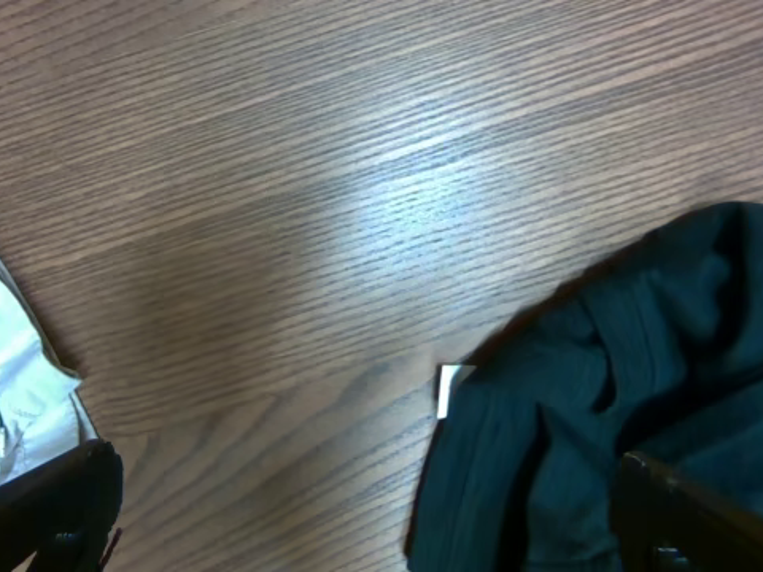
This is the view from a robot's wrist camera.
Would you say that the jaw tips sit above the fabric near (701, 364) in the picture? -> no
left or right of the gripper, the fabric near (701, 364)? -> right
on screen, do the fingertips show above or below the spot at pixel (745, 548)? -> above
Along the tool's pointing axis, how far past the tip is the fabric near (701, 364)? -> 4.7 in
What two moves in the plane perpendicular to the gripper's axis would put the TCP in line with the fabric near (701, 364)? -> right 5.9 in, down 2.4 in
